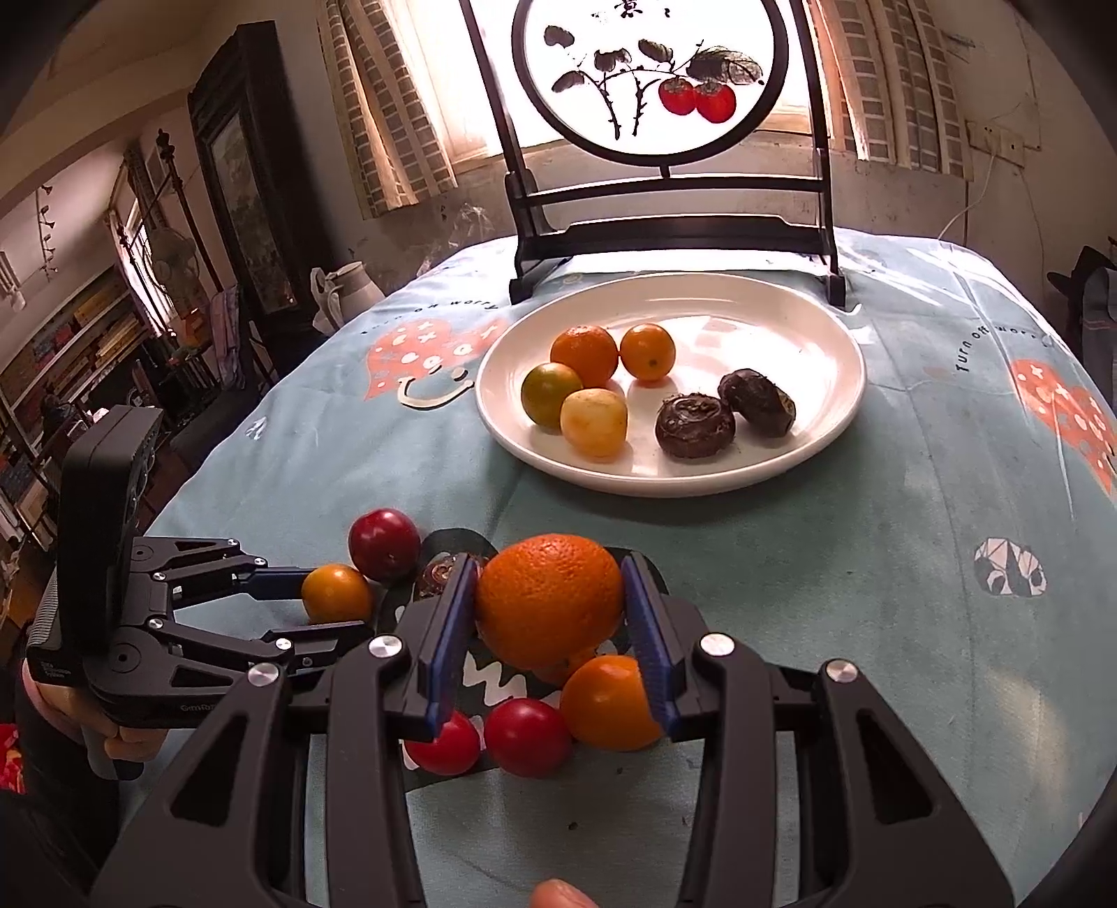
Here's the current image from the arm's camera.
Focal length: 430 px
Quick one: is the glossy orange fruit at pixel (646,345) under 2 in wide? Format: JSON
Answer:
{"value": true}
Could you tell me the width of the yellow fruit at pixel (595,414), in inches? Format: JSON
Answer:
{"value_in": 1.4}
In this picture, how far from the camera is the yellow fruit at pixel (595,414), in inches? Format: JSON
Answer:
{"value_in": 8.5}
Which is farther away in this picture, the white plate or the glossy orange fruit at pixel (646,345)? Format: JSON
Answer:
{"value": "white plate"}
